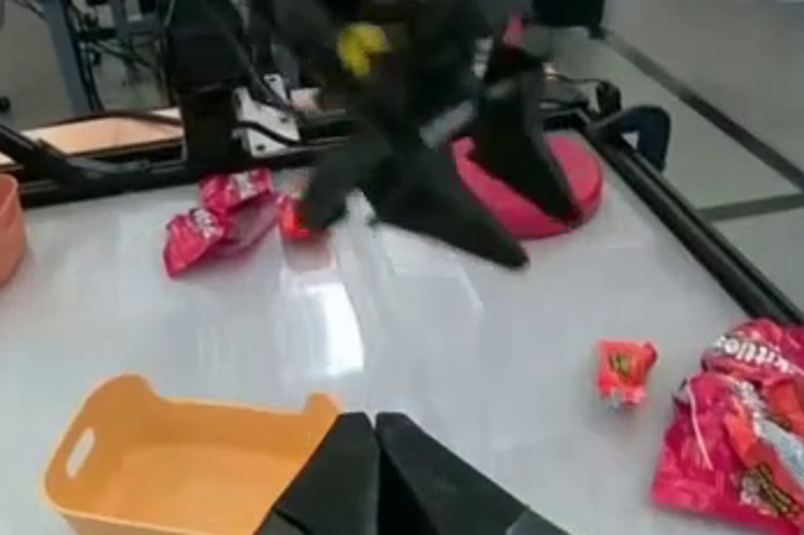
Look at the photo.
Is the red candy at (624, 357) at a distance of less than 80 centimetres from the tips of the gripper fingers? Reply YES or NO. YES
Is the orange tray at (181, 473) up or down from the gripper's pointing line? down
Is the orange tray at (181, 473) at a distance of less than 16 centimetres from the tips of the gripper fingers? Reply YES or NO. NO
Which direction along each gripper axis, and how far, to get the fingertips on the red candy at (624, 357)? right: 19.2 centimetres, down: 12.9 centimetres, forward: 34.8 centimetres
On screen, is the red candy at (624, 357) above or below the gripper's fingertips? above
